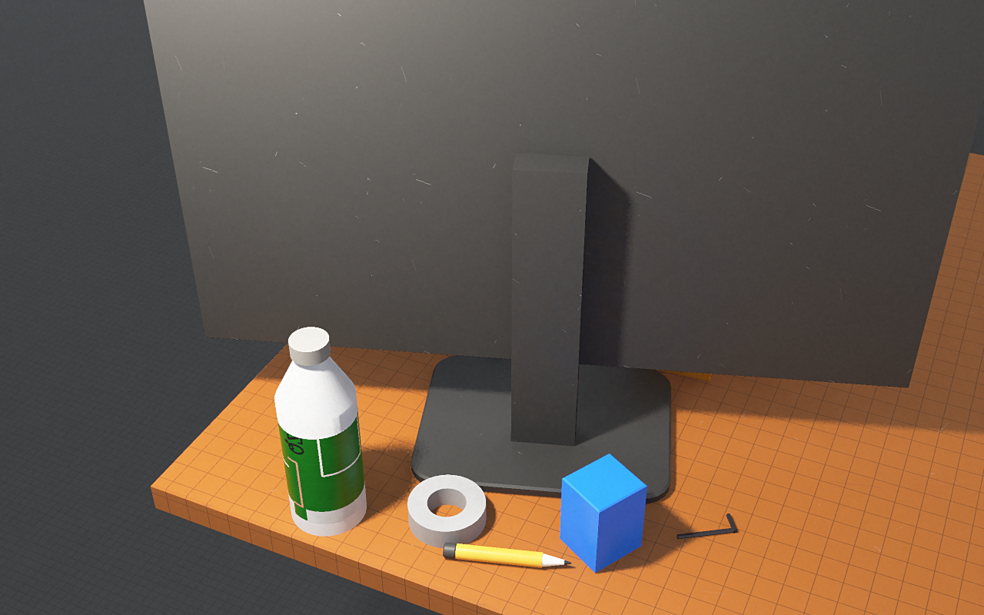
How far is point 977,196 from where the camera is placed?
139.3 centimetres

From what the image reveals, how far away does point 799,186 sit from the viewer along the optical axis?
903mm

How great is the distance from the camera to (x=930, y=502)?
1007mm

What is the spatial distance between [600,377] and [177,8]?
1.622ft

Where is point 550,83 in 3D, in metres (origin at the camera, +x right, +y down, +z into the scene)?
(0.042, -0.161, 0.878)

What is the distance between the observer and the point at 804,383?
1.130m

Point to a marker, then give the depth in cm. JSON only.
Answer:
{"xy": [500, 556], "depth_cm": 95.0}

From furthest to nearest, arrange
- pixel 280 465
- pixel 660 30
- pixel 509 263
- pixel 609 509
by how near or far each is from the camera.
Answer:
pixel 280 465, pixel 509 263, pixel 609 509, pixel 660 30

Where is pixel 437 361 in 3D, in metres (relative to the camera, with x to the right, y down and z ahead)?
(-0.052, 0.052, 1.159)

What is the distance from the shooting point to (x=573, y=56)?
2.833 ft

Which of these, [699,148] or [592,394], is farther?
[592,394]

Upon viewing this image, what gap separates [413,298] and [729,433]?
306mm

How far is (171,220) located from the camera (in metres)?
2.677

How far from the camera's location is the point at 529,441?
3.453 ft

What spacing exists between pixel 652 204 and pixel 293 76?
0.937 feet

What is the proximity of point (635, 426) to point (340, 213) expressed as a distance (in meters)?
0.321

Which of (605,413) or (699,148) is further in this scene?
(605,413)

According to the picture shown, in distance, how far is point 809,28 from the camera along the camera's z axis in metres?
0.831
